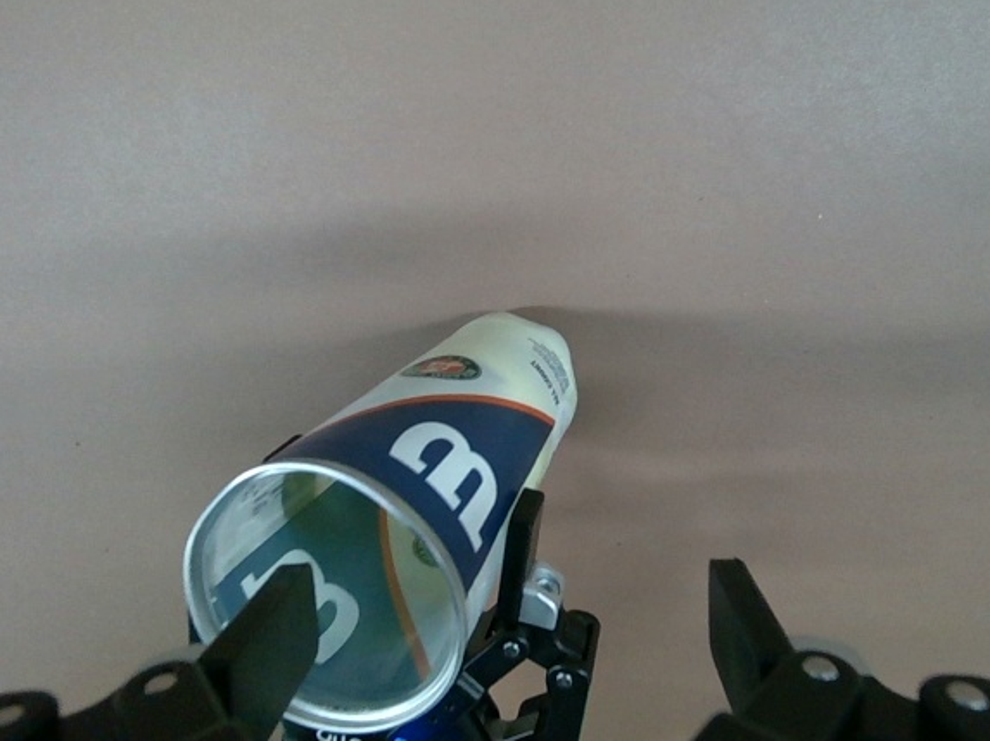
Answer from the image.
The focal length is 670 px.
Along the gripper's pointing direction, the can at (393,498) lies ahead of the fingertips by 6 millimetres.
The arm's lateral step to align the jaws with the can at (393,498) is 30 millimetres to the left.
